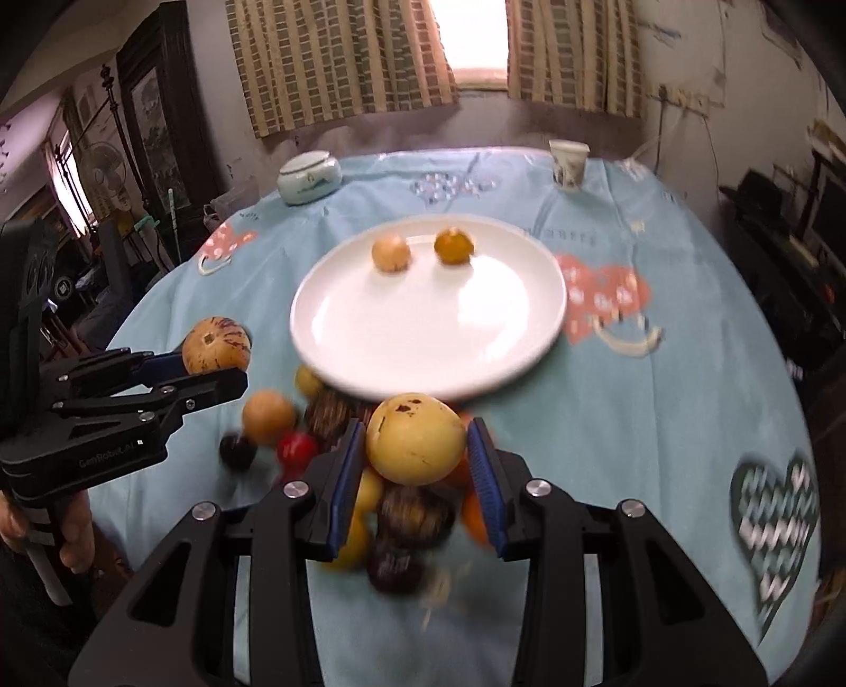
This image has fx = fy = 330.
checking depth order, the white plate @ x=436, y=330 or the pale round fruit @ x=415, y=437 nearer the camera?
Answer:
pale round fruit
I'm wondering whether the pale round fruit @ x=415, y=437 is less wide than 2 centimetres.
Answer:
Nope.
